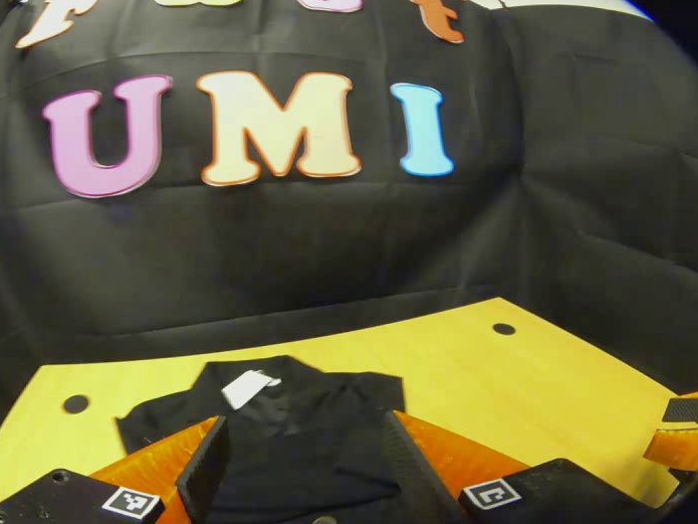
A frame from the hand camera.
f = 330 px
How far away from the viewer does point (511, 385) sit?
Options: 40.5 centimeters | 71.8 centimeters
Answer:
40.5 centimeters
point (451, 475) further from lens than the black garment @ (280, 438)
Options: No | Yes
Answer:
No
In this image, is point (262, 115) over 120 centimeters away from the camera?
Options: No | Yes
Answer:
No
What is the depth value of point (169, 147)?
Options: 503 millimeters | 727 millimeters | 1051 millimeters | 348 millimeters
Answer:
503 millimeters
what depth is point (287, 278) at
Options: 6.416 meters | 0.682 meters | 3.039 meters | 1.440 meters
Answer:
0.682 meters
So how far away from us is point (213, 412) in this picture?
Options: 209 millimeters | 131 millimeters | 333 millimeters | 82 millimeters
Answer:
333 millimeters
